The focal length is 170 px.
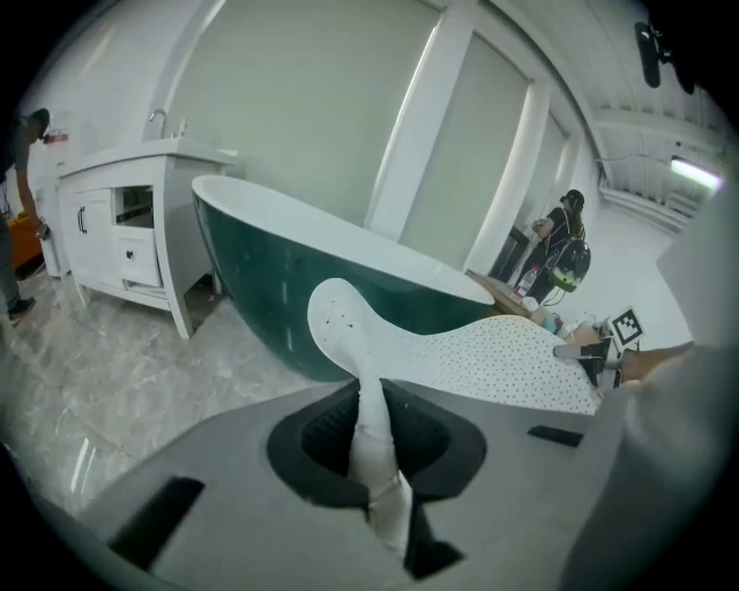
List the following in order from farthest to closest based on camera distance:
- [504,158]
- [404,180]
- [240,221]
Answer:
[504,158] → [404,180] → [240,221]

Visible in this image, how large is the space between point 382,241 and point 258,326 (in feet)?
2.556

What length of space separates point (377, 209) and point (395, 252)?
27.7cm

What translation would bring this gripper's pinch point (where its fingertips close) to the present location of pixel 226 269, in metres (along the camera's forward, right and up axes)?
(0.218, -0.332, 0.112)

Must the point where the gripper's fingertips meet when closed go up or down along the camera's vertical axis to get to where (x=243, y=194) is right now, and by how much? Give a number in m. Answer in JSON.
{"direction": "up", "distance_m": 0.454}

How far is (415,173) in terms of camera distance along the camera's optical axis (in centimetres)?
89.2

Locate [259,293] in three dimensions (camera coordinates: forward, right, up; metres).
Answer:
(0.351, -0.247, 0.004)

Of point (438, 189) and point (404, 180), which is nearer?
point (404, 180)

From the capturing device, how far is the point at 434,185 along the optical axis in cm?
107.4

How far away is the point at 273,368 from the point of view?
0.660 m

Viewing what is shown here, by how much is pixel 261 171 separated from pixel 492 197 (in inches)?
68.49

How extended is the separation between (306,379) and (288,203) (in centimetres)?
82.3

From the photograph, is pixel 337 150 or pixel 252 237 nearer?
pixel 252 237

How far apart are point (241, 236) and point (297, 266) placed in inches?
4.82

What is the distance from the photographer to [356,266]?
1.132 ft

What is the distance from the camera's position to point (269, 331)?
0.446m

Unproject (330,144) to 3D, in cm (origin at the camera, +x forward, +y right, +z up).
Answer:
(81.4, -22.6, 88.1)

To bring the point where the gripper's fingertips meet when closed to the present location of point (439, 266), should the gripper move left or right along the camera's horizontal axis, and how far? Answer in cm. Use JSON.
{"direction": "right", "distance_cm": 43.5}

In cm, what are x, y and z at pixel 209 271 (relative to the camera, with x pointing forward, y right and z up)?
(85.1, -99.5, 14.8)

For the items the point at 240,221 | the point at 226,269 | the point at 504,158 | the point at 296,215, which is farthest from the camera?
the point at 504,158

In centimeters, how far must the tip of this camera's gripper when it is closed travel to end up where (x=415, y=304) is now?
36.3

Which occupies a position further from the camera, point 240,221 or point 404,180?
point 404,180

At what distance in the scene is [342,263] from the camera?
13.19 inches

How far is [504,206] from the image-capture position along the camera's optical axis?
3.719 ft

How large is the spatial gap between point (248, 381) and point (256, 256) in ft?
1.855

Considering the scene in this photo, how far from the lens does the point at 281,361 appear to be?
702mm

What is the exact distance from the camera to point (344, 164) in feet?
2.927
